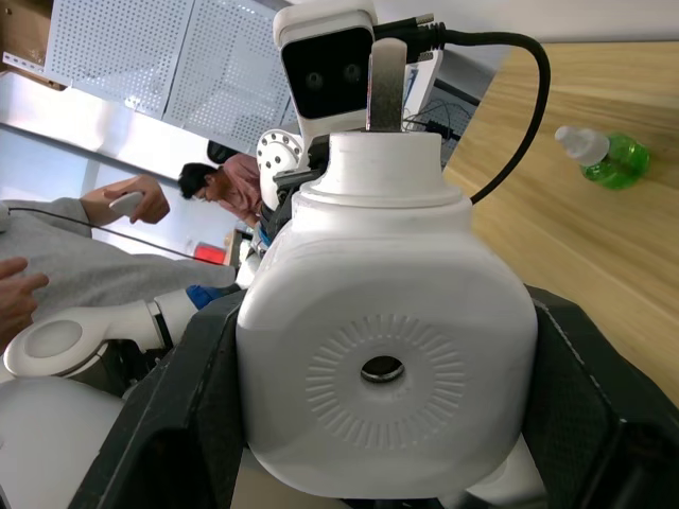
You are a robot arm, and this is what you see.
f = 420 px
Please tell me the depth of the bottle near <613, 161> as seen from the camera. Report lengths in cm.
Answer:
34.4 centimeters or so.
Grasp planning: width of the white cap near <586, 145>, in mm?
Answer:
roughly 25 millimeters
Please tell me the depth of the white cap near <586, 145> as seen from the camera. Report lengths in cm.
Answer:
33.8 centimeters.
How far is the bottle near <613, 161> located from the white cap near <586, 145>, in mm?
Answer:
~30 millimeters
